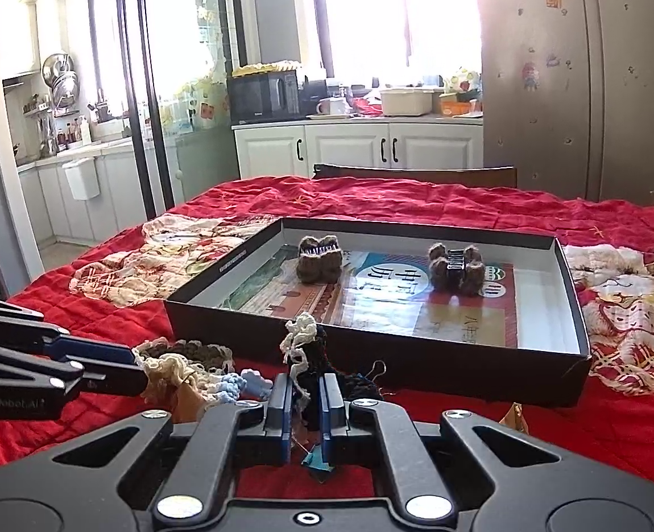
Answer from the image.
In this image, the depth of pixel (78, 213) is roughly 2.97 m.
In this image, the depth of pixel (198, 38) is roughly 2.15 m.
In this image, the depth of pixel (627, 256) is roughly 0.41 m.
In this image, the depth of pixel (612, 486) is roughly 0.05 m.
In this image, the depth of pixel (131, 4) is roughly 1.61 m.
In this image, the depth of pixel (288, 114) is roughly 2.11 m.
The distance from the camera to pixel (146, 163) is 1.97 m.
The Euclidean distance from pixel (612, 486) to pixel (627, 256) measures 0.48 m.
